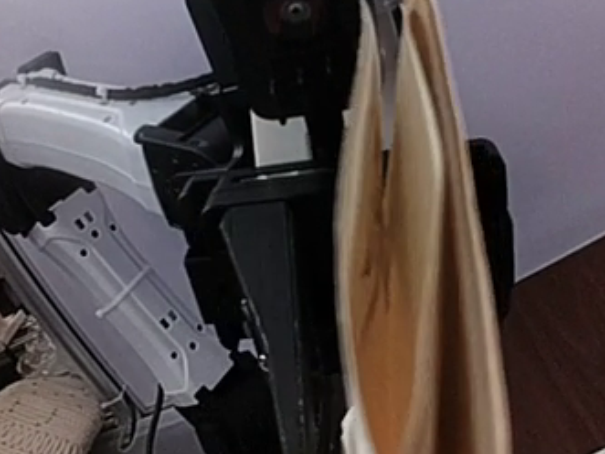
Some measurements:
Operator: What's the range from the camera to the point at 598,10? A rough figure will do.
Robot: about 59 centimeters
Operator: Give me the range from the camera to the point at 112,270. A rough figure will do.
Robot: about 49 centimeters
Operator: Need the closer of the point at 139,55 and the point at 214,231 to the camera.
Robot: the point at 214,231
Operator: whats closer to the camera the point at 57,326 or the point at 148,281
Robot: the point at 148,281
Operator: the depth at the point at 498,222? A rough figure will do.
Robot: about 19 centimeters
